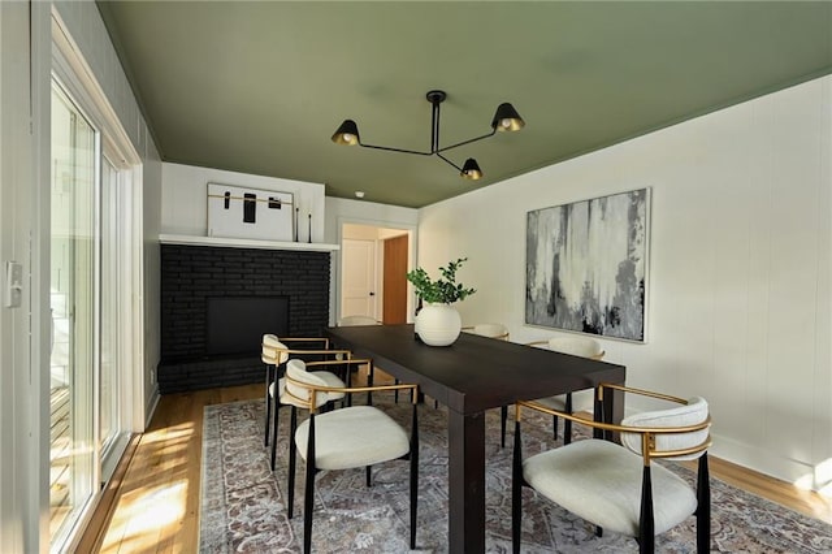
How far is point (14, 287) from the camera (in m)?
0.971
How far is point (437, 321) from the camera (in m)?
2.240
